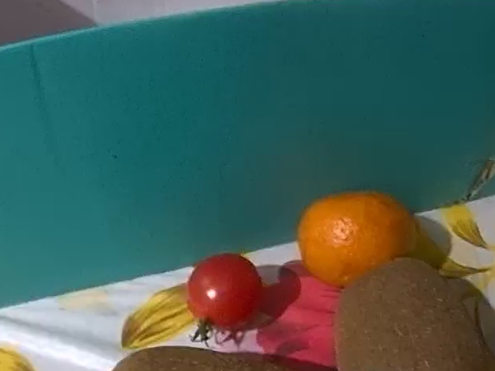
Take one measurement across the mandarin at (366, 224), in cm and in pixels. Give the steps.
Actual span ≈ 4.3 cm
Opposite edges: (300, 259), (403, 206)
Apparent span = √((403 - 300)² + (259 - 206)²) = 116 px
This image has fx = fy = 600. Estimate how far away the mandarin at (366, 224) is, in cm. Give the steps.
Depth = focal length × actual span / apparent span = 600 × 4.3 / 116 = 22.2 cm
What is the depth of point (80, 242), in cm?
22.1
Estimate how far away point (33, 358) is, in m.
0.217
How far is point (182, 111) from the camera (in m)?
0.189
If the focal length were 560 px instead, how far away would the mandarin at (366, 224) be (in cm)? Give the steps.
Depth = focal length × actual span / apparent span = 560 × 4.3 / 116 = 20.8 cm
